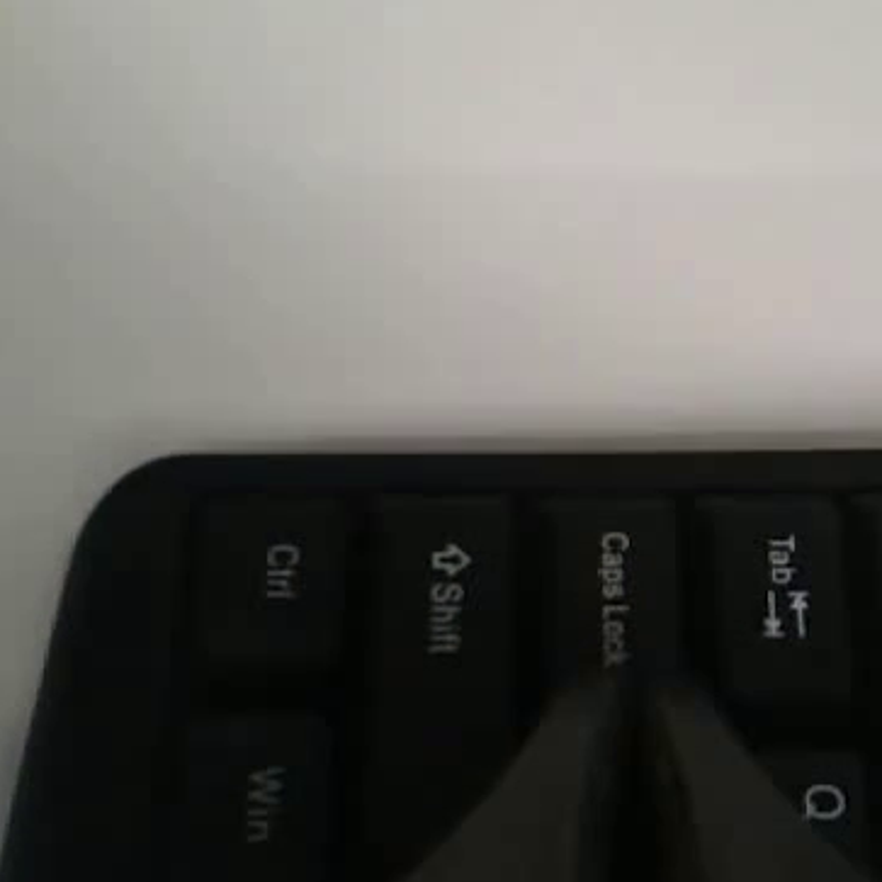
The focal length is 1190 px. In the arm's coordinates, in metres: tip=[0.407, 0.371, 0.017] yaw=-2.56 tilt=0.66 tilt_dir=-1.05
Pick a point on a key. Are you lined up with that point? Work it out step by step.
Key: at (273, 555)
Going straight down, the gripper lands at: (613, 825)
Offset right in the picture ≈ -0.040 m
Offset up in the picture ≈ 0.028 m
Picture right, in the arm's axes = (cos(yaw), sin(yaw)) = (cos(-2.56), sin(-2.56)) = (-0.836, -0.549)
Picture up, in the arm's axes = (-sin(yaw), cos(yaw)) = (0.549, -0.836)
Move = offset right * picture right + offset up * picture up = -0.040 * (-0.836, -0.549) + 0.028 * (0.549, -0.836) = (0.049, -0.001) m
New position = tip + move = (0.407, 0.371) + (0.049, -0.001) = (0.456, 0.370) m
Length of the move = sqrt(0.049^2 + (-0.001)^2) = 0.049 m
Lined up (within 0.02 m)? 0.049 >= 0.02, so no
